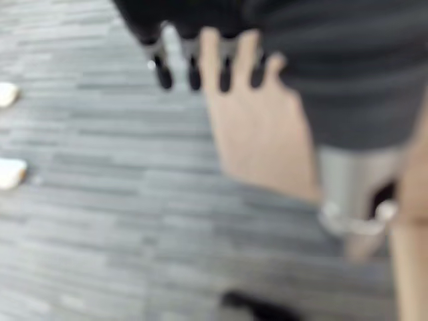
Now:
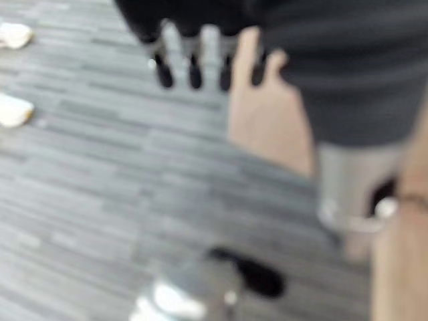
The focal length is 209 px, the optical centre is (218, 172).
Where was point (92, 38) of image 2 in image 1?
[77, 84]
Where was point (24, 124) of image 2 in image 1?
[20, 183]
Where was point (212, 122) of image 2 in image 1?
[207, 154]
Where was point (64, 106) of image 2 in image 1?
[57, 159]
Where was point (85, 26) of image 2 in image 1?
[69, 74]
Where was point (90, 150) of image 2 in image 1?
[88, 201]
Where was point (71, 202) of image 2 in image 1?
[75, 260]
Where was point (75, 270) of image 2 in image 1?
out of view
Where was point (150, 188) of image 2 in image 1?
[152, 234]
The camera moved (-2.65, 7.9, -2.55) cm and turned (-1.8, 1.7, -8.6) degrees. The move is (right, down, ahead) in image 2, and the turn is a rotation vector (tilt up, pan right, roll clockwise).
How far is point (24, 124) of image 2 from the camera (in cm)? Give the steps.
Same point in image 1: (20, 183)
Lens distortion: small
With the camera's turn undone = (20, 183) rotated by (1.8, -1.7, 8.6) degrees = (9, 146)
Disparity in y = 146 - 124 = 22 px
Pixels from centre = 146 - 172 = -26 px
Depth = (focal length × move down - pixels from centre × move ahead) / disparity = (209 × 7.9 - (-26) × (-2.55)) / 22 = (1651.1 - 66.3) / 22 = 1584.8 / 22 = 72.0 cm
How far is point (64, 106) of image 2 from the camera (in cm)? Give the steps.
Same point in image 1: (57, 159)
Lens distortion: small
With the camera's turn undone = (57, 159) rotated by (1.8, -1.7, 8.6) degrees = (51, 127)
Disparity in y = 127 - 106 = 21 px
Pixels from centre = 127 - 172 = -45 px
Depth = (focal length × move down - pixels from centre × move ahead) / disparity = (209 × 7.9 - (-45) × (-2.55)) / 21 = (1651.1 - 114.75) / 21 = 1536.35 / 21 = 73.2 cm
